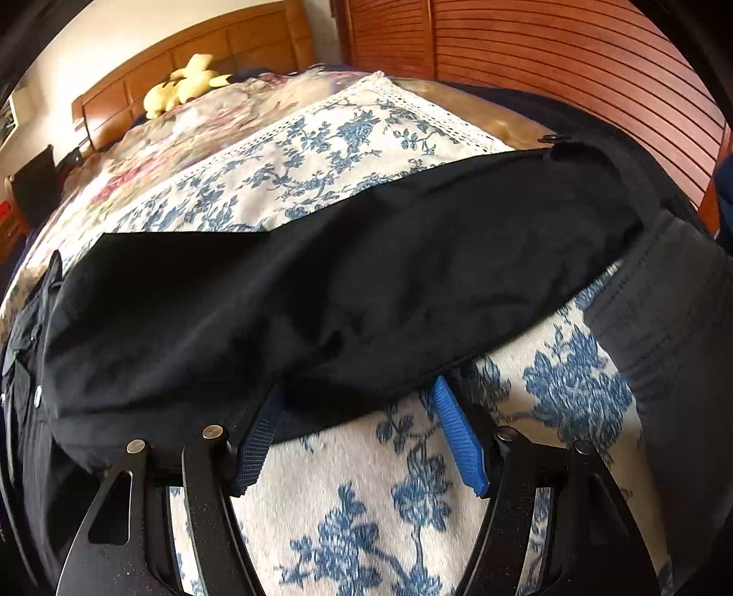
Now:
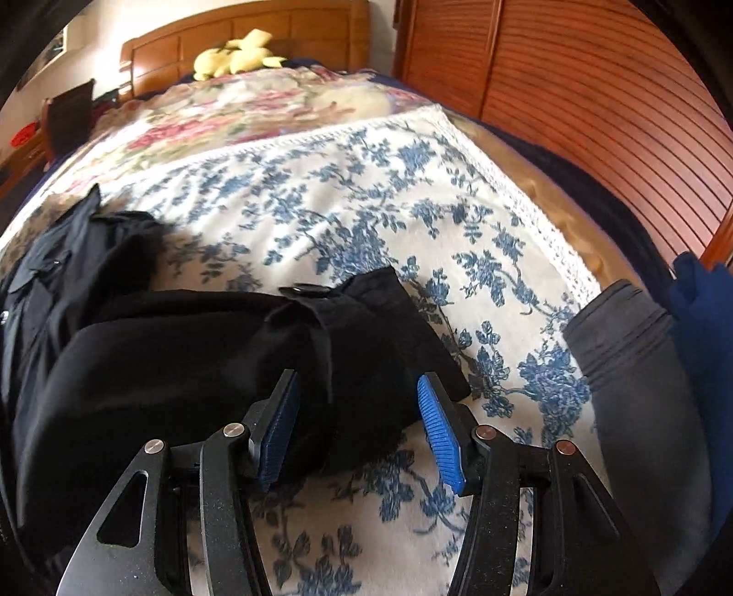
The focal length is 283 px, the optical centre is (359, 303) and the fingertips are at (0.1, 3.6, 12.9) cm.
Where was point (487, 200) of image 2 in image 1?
[449, 154]
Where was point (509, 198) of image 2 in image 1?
[476, 146]
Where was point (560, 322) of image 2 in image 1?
[580, 304]
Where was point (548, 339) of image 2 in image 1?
[562, 323]
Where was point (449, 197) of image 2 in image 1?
[400, 164]
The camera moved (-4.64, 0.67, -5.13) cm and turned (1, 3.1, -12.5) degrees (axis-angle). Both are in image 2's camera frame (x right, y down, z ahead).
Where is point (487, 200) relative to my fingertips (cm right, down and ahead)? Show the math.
In image 1: (449, 154)
Lens distortion: too large to triangulate
Estimated depth ≈ 25.6 cm
Right of the camera ≈ 13.2 cm
Down from the camera ≈ -10.7 cm
Offset = (right, down, depth) - fingertips = (13.2, -10.7, 25.6) - (0.1, 3.6, 12.9) = (13.1, -14.3, 12.7) cm
Between the fingers? no
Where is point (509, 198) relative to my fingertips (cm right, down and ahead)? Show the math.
In image 1: (476, 146)
Lens distortion: too large to triangulate
Estimated depth ≈ 25.4 cm
Right of the camera ≈ 15.9 cm
Down from the camera ≈ -11.2 cm
Offset = (right, down, depth) - fingertips = (15.9, -11.2, 25.4) - (0.1, 3.6, 12.9) = (15.8, -14.8, 12.5) cm
Between the fingers? no
